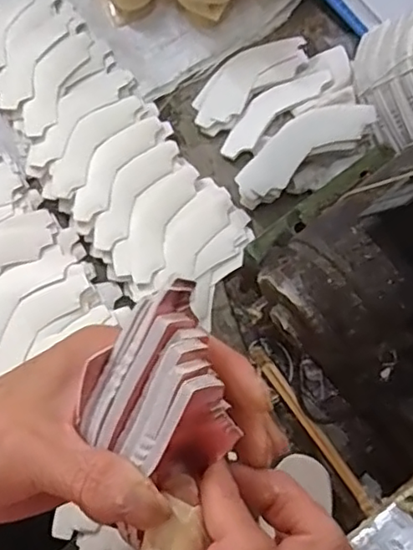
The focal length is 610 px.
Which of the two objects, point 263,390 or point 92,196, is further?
point 92,196

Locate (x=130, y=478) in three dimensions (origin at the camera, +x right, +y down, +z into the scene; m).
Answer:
(-0.024, 0.065, 0.192)

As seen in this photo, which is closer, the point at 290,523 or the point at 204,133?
the point at 290,523

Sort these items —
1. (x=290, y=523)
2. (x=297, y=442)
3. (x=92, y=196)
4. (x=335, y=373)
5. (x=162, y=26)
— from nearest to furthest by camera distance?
1. (x=290, y=523)
2. (x=335, y=373)
3. (x=297, y=442)
4. (x=92, y=196)
5. (x=162, y=26)

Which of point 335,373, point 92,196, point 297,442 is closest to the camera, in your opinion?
point 335,373

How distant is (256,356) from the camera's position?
1.619ft

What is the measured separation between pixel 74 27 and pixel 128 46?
53mm

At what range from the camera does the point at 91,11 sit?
0.60m

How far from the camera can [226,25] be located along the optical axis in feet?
1.98

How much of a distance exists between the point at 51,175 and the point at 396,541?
0.41 meters

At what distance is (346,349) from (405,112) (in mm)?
230

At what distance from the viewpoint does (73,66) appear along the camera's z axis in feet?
1.91

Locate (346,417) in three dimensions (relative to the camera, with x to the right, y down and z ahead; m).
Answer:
(0.116, 0.118, 0.493)

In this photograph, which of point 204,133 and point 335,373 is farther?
point 204,133

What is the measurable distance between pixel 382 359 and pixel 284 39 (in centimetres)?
32.6

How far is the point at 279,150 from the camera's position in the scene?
52.0cm

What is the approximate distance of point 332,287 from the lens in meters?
0.36

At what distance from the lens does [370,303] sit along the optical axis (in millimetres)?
364

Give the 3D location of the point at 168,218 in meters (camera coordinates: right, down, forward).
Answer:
(-0.033, -0.049, 0.538)

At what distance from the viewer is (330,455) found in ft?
1.55

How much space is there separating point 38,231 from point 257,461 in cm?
37.6

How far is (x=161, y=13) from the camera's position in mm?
611

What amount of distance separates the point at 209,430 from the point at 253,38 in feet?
1.61
